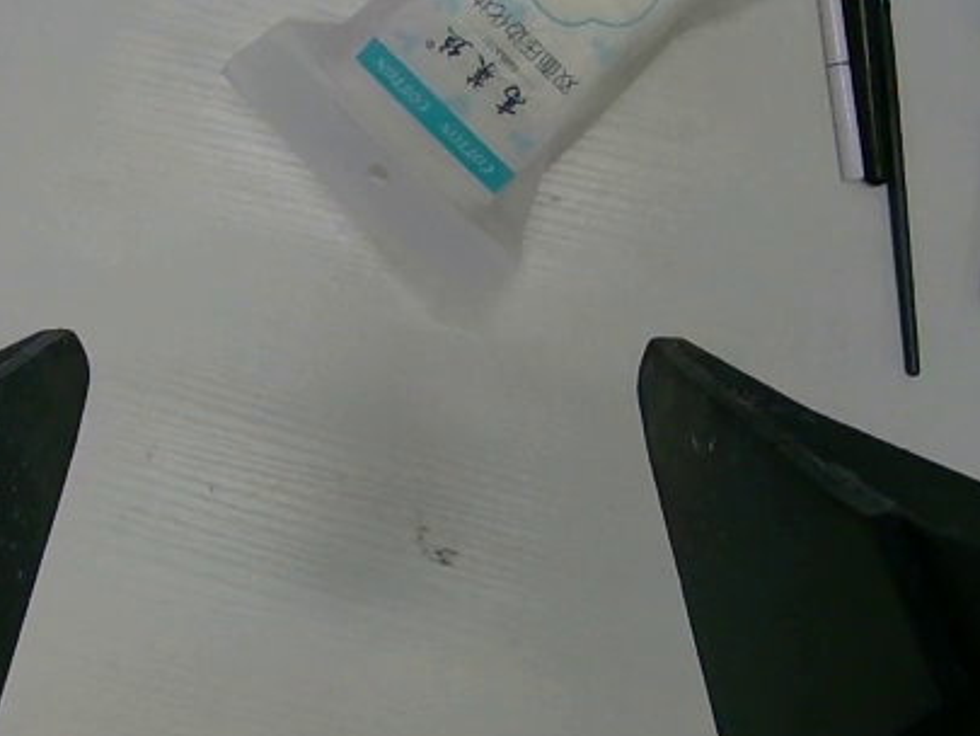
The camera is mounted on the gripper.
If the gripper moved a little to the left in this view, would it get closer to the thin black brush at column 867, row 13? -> no
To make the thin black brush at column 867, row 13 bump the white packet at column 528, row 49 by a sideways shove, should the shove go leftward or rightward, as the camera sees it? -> leftward
